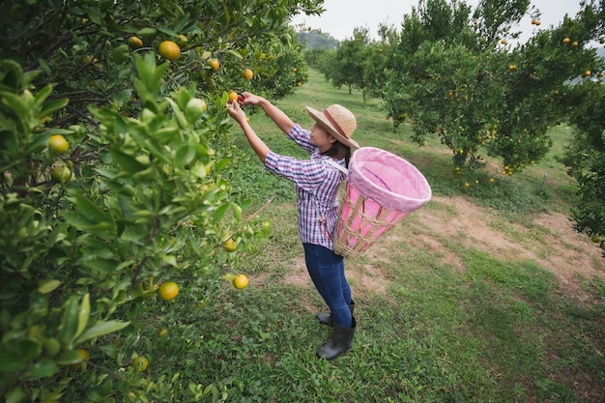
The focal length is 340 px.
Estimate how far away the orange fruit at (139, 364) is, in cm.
125.7
